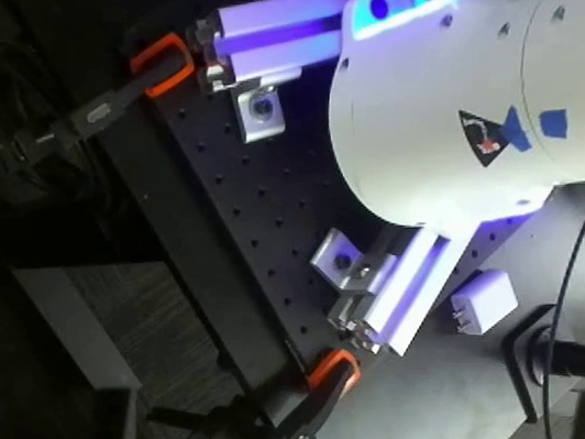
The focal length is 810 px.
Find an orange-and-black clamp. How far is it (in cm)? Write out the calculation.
Pixel: (161, 67)
Edges: (18, 157), (188, 49)
Span in pixels = √((188 − 18)² + (157 − 49)²) = 201 px
Actual span ≈ 13.8 cm
Distance from the camera = focal length × actual span / span in pixels = 810 × 13.8 / 201 = 55.6 cm
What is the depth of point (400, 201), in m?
0.55
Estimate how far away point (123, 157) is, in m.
0.54
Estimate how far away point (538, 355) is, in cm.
74.5
